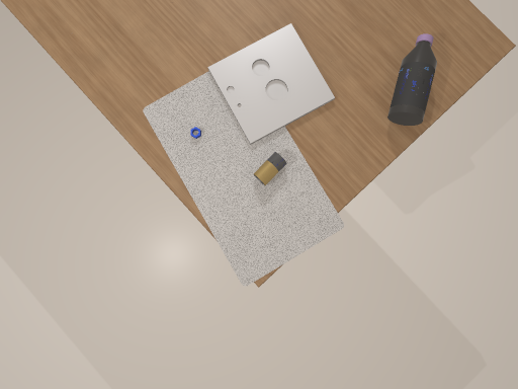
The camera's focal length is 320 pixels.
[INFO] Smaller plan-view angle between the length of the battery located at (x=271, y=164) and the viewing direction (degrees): 44 degrees
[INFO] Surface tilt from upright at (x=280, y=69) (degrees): 90 degrees
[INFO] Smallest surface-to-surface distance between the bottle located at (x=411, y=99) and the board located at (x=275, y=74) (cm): 10.8 cm
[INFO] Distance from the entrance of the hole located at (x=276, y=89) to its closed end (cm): 0.6 cm
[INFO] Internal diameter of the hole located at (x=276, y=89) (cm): 4.5 cm
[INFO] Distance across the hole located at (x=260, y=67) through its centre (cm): 3.6 cm
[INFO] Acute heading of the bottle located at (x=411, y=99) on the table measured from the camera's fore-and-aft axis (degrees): 16 degrees
